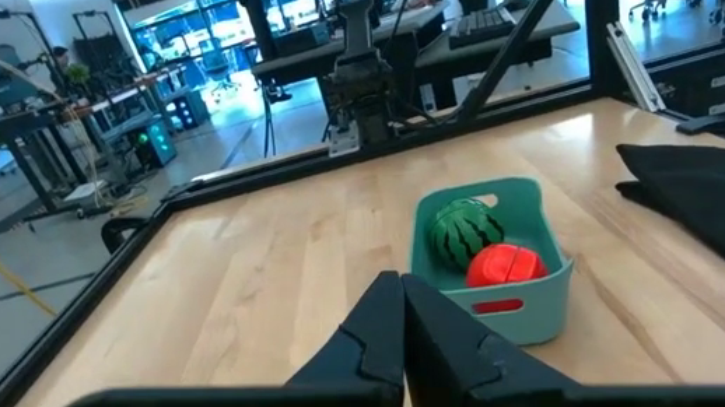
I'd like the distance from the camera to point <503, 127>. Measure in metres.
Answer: That's 0.70m.
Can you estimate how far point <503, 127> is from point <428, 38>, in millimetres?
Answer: ~583mm
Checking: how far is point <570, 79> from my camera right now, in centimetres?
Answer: About 76cm.
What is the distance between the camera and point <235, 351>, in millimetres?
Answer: I'd estimate 374mm.
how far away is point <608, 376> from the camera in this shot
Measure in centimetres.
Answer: That's 26cm.
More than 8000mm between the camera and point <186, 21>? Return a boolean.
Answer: false
